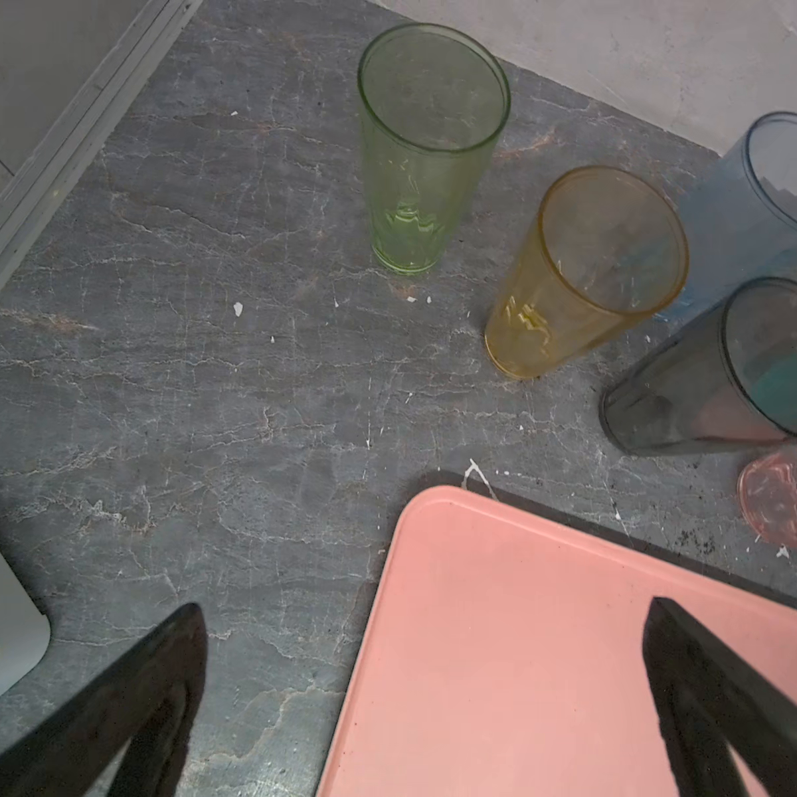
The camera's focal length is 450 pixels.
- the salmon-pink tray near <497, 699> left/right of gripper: Right.
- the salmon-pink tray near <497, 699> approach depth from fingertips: 0.106 m.
